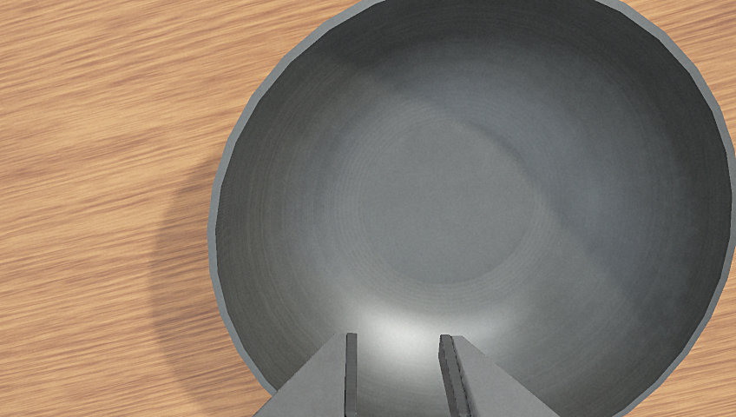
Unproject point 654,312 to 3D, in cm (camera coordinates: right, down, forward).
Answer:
(12.3, 4.4, 24.9)

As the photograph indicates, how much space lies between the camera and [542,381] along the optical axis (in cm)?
26.9

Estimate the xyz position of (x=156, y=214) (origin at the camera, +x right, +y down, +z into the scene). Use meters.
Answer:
(-0.100, 0.003, 0.275)

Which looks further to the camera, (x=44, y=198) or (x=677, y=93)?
(x=44, y=198)

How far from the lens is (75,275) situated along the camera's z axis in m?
0.28

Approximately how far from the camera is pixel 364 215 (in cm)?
27.5

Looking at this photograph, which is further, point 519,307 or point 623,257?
point 519,307

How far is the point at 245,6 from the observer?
0.25 m

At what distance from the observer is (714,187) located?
0.725ft

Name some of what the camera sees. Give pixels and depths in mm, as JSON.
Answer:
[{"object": "bowl", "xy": [477, 202], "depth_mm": 275}]

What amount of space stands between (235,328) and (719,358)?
25.7cm

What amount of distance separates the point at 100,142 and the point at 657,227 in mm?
249

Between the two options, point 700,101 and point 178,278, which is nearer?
point 700,101

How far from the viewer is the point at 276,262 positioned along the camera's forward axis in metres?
0.25

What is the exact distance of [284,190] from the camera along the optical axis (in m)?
0.25

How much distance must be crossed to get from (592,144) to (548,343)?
9.5 centimetres

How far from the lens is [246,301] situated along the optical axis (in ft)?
0.78

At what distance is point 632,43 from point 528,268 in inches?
4.60
